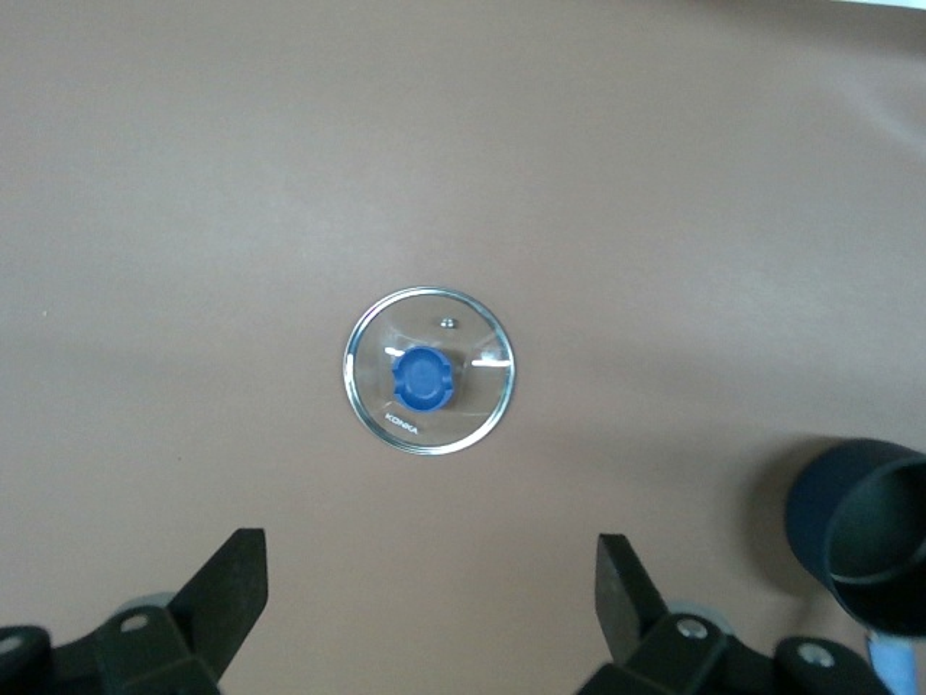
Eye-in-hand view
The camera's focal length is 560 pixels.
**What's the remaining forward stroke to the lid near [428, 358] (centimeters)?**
approximately 36 cm

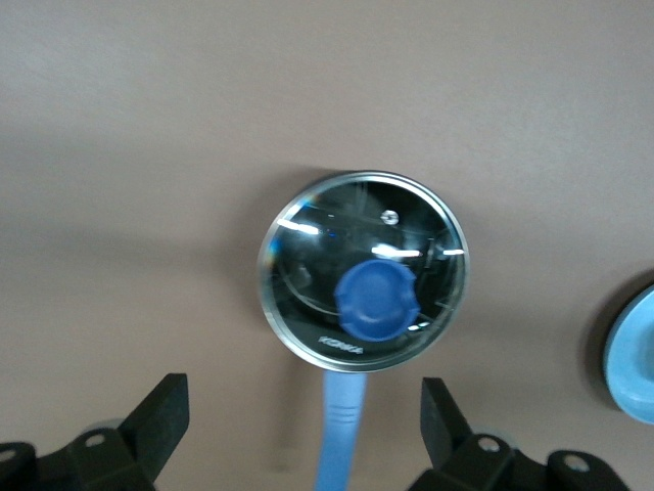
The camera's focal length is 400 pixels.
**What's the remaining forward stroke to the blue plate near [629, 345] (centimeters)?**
approximately 28 cm

